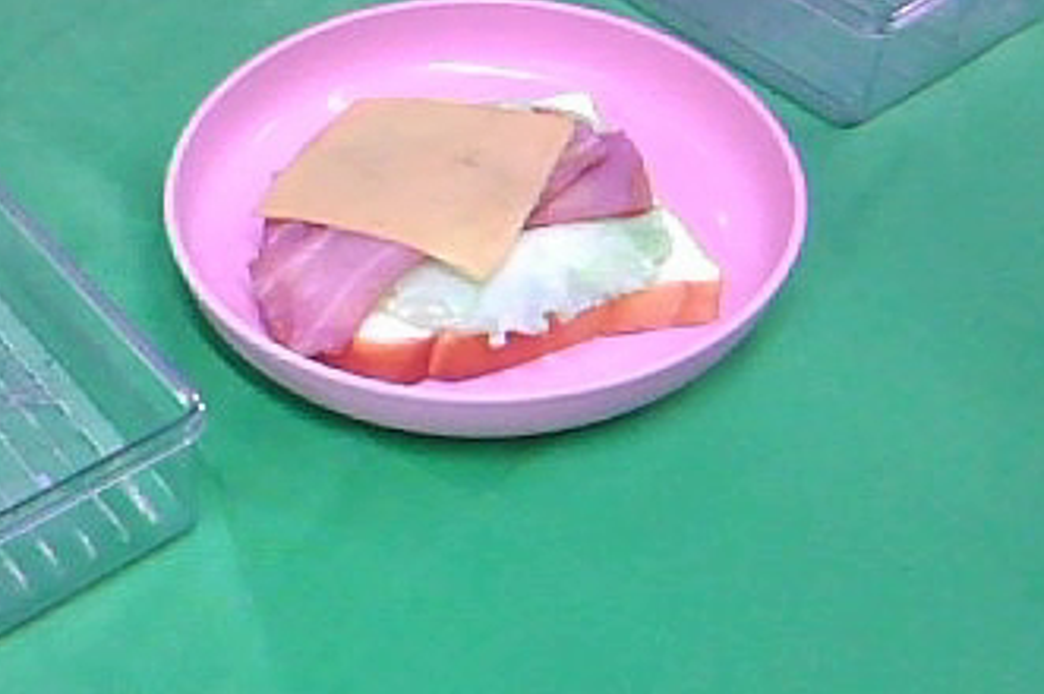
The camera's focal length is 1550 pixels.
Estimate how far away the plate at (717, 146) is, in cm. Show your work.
Physical span ≈ 20.6 cm
Opposite edges: (165, 214), (805, 214)
Span in pixels = 805 - 165 = 640 px
Depth = focal length · physical span / span in pixels = 1550 · 20.6 / 640 = 49.9 cm
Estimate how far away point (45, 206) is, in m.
0.562
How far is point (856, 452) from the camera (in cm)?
47.2
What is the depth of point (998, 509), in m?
0.456
